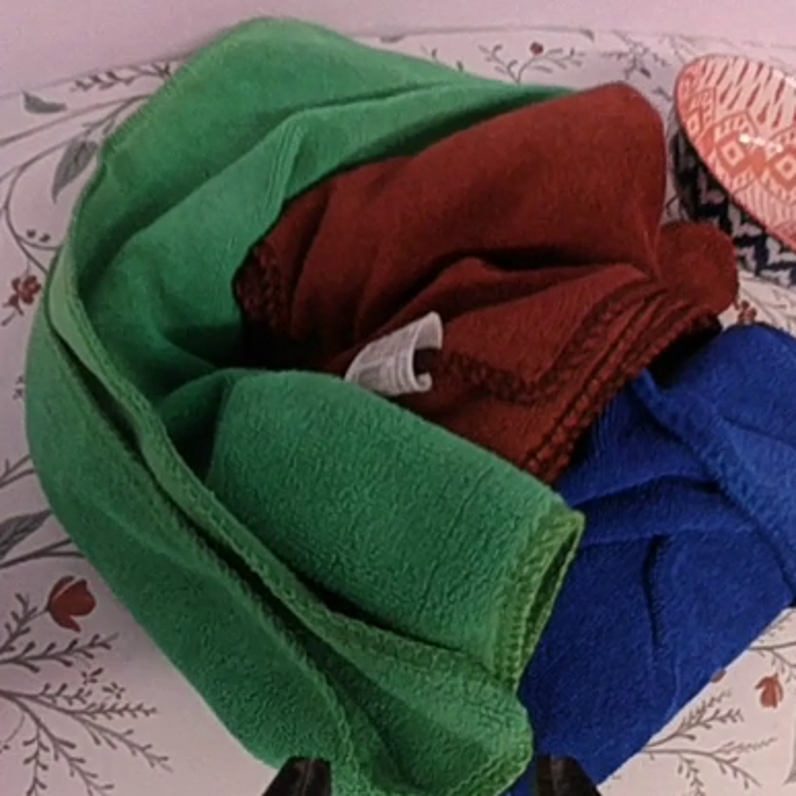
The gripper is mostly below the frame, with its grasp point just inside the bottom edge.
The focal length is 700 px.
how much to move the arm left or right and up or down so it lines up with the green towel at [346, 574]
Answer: 1.7 centimetres left, 0.5 centimetres up
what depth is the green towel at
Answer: 13.3 centimetres
